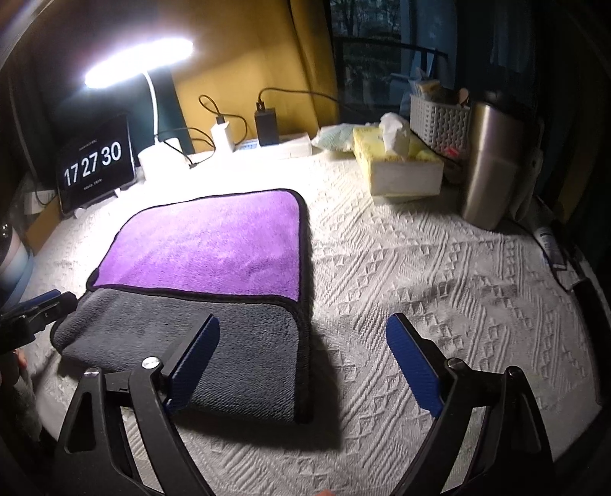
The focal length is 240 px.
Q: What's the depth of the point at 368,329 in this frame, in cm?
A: 17.3 centimetres, roughly.
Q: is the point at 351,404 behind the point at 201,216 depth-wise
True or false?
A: false
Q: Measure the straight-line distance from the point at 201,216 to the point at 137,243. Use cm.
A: 10.4 centimetres or so.
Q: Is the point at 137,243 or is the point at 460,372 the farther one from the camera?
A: the point at 137,243
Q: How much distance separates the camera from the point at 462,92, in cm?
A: Around 28.8 centimetres.
